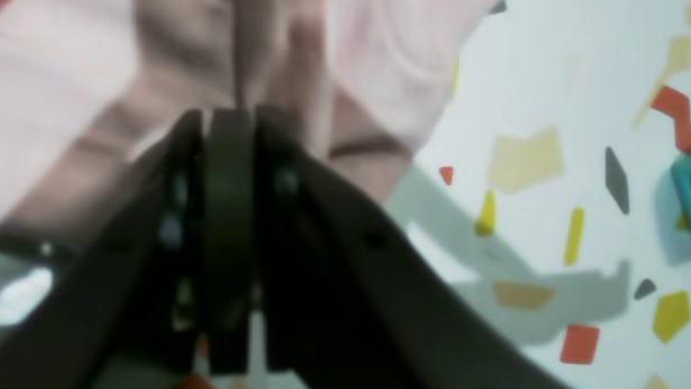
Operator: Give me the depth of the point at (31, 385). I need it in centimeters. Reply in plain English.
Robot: Along the camera's viewing axis, the point at (31, 385) is 5.8 cm out.
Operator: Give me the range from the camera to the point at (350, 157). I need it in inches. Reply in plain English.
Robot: Looking through the camera, the point at (350, 157) is about 5.2 in away.
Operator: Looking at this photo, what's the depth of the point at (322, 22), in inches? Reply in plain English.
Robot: From where the picture was taken, the point at (322, 22) is about 4.9 in away.
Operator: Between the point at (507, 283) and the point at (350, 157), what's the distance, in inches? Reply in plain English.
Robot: Measured point to point, the point at (507, 283) and the point at (350, 157) are 1.9 in apart.
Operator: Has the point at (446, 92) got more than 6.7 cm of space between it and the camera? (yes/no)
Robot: yes
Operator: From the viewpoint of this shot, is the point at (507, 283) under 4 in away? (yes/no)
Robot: no
